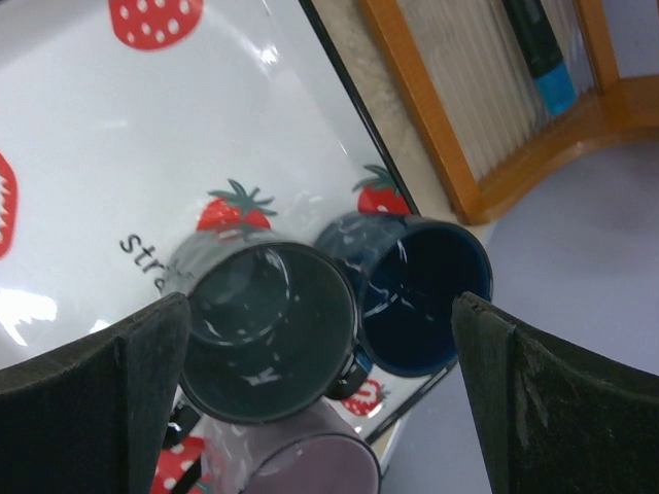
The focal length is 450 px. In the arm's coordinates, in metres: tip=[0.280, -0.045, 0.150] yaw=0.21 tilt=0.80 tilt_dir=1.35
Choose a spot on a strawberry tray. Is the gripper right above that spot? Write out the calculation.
Strawberry tray: pixel (100, 126)
Where the gripper would land: (232, 239)
Gap right in the picture ≈ -0.069 m
Gap up in the picture ≈ 0.066 m
Picture right, in the arm's axes = (cos(yaw), sin(yaw)) = (cos(0.21), sin(0.21)) = (0.978, 0.208)
Picture up, in the arm's axes = (-sin(yaw), cos(yaw)) = (-0.208, 0.978)
Move = gap right × picture right + gap up × picture up = -0.069 × (0.978, 0.208) + 0.066 × (-0.208, 0.978) = (-0.081, 0.050) m
Goal = tip + move = (0.280, -0.045) + (-0.081, 0.050) = (0.199, 0.005) m
Distance to move = √((-0.081)² + 0.050²) = 0.095 m
Lined up (within 0.02 m)? 0.095 ≥ 0.02, so no
